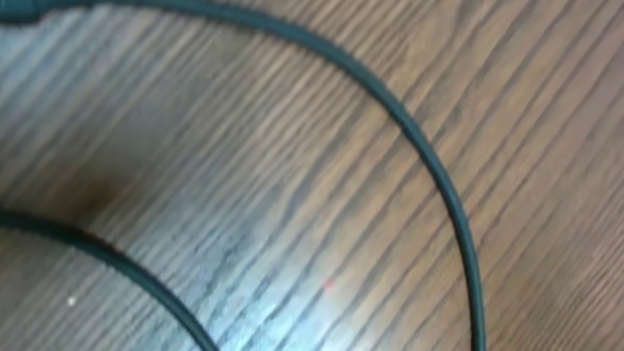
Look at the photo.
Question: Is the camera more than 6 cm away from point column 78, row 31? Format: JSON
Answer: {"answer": true}

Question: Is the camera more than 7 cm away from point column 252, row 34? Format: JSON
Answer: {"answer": true}

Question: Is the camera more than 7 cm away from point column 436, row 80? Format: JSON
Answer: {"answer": true}

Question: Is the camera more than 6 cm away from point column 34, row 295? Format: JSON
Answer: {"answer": true}

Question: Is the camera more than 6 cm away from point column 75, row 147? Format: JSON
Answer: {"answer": true}

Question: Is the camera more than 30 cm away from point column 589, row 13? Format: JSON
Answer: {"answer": false}

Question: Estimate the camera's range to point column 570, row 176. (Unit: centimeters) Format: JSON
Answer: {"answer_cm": 20}

